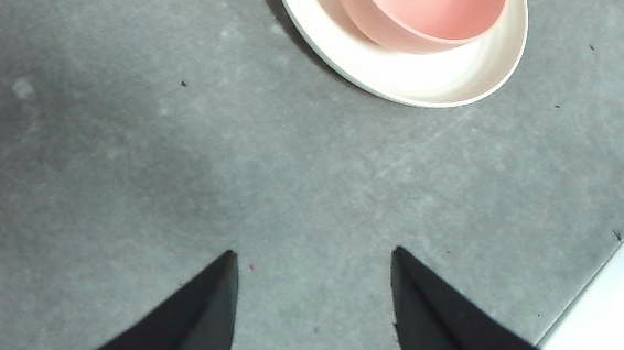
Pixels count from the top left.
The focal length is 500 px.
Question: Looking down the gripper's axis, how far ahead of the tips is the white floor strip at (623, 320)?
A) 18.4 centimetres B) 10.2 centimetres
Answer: A

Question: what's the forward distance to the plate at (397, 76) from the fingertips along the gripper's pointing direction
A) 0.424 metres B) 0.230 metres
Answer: B

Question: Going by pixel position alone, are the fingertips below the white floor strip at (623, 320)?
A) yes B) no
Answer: B

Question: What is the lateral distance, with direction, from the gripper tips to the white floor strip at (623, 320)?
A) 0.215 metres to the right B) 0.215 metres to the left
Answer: A

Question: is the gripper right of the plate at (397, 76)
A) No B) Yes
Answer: A

